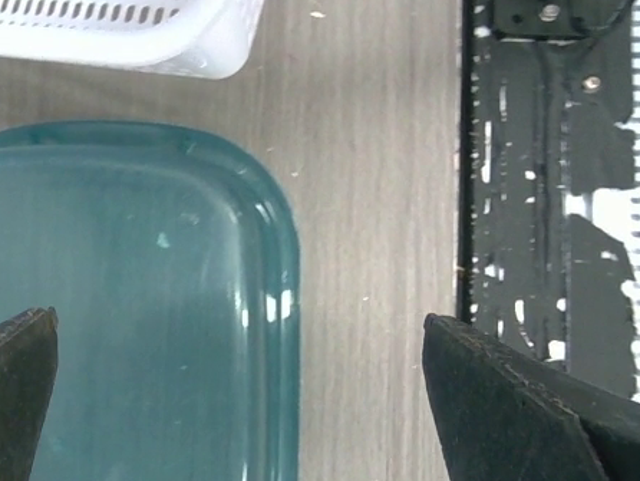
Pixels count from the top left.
Along the gripper's pointing direction, the container at column 115, row 223 lies ahead of the fingertips by 0.14 m.
To bring the tool in line with the container at column 115, row 223, nudge it left.
